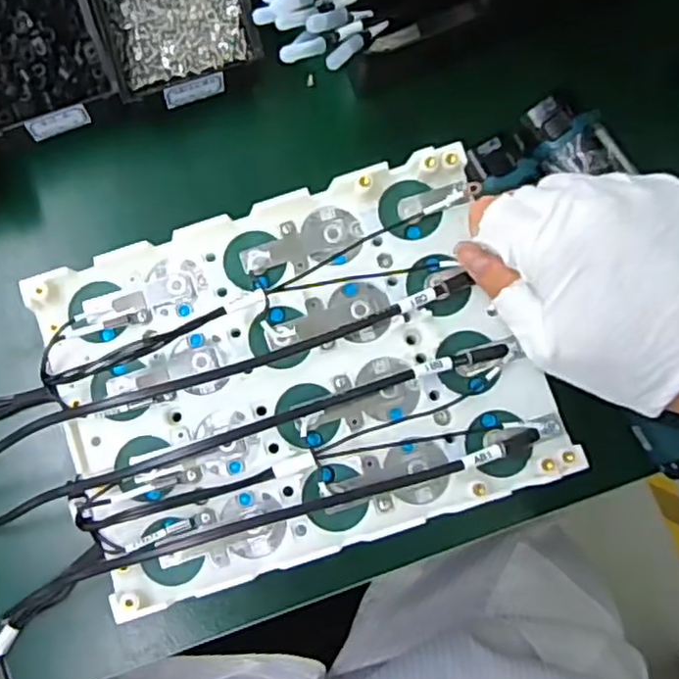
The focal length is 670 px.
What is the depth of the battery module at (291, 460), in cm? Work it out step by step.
Endpoints: (72, 518), (525, 367)
Real size ≈ 23.6 cm
Size in the image = √((525 − 72)² + (518 − 367)²) = 478 px
Distance from the camera = focal length × real size ÷ size in the image = 670 × 23.6 ÷ 478 = 33.1 cm
